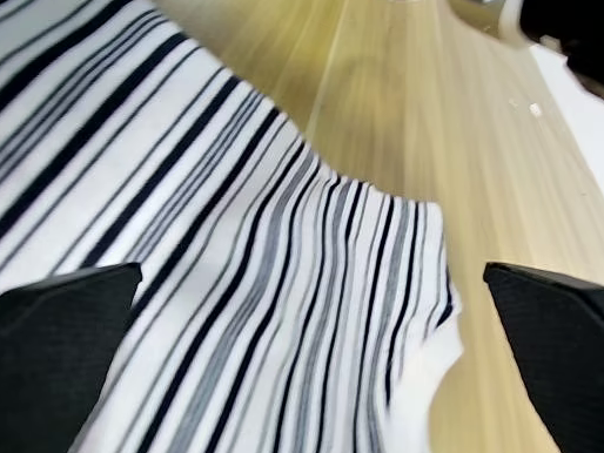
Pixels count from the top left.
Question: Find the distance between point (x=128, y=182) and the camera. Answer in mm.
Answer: 145 mm.

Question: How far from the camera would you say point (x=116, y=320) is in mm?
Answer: 83 mm.

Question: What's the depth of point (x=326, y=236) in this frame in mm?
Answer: 214 mm.

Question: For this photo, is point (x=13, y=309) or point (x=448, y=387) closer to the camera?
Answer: Point (x=13, y=309).

